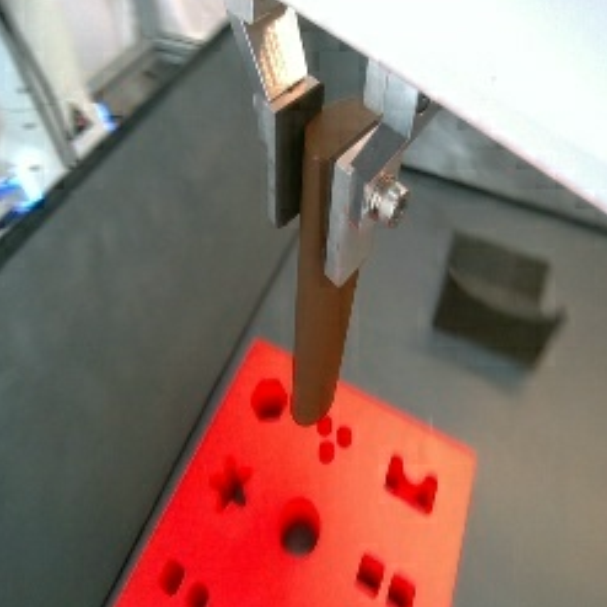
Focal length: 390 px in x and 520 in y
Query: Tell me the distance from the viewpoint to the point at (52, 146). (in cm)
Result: about 47.5 centimeters
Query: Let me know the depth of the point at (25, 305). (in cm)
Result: about 31.9 centimeters
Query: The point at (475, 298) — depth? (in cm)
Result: about 42.6 centimeters
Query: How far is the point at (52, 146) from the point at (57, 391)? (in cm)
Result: about 27.4 centimeters
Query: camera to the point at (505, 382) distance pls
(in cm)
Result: about 43.9 centimeters
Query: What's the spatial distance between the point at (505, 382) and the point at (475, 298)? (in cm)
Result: about 8.2 centimeters
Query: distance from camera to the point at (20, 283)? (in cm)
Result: about 31.9 centimeters
